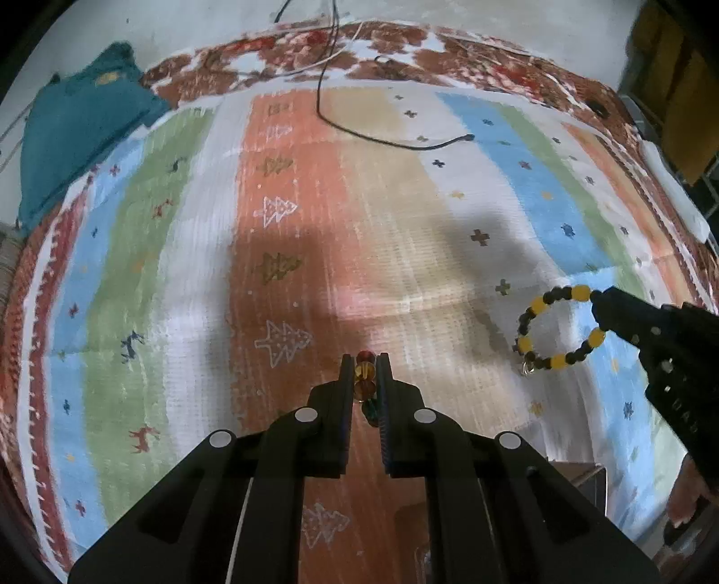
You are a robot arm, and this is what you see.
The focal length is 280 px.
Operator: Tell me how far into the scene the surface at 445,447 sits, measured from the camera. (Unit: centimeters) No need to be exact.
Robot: Approximately 6 cm
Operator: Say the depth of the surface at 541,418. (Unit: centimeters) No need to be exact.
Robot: Approximately 18 cm
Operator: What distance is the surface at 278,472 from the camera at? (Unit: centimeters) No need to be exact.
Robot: Approximately 5 cm
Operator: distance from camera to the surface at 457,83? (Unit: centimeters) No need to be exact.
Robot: Approximately 42 cm
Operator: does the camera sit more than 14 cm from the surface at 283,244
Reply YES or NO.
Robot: YES
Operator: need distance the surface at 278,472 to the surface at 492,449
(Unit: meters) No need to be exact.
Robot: Approximately 0.06 m
